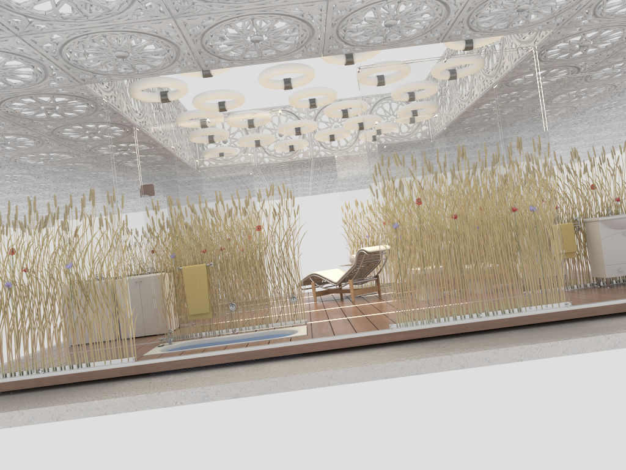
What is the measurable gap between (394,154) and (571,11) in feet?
6.94

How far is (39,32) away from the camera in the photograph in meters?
4.20

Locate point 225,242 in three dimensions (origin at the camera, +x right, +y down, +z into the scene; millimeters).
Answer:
(-1049, 85, 6529)

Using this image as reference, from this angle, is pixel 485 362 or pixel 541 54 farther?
pixel 541 54

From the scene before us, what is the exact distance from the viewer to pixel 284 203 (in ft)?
21.5

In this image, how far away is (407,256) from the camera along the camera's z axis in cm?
531

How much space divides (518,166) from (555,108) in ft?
5.99

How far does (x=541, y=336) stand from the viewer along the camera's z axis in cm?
491

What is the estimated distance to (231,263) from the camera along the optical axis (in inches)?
257

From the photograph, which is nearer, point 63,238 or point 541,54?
point 63,238

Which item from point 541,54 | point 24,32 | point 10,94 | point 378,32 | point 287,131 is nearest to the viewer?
point 24,32

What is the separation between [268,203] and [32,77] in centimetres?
279

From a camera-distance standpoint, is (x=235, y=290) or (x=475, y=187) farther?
(x=235, y=290)

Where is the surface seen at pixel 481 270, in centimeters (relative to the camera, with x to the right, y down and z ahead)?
(165, 34, 531)

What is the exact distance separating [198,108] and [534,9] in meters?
4.39

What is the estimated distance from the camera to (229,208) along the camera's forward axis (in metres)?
6.54

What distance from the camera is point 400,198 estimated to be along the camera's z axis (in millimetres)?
5322

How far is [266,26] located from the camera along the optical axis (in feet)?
15.1

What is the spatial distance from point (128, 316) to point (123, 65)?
8.20 feet

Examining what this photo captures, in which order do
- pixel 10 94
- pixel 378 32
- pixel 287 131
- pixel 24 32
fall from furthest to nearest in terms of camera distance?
1. pixel 287 131
2. pixel 10 94
3. pixel 378 32
4. pixel 24 32

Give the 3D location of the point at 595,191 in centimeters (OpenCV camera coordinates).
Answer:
(345, -53, 662)

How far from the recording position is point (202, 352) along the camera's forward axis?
5.31 metres

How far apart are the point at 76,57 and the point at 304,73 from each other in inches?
107
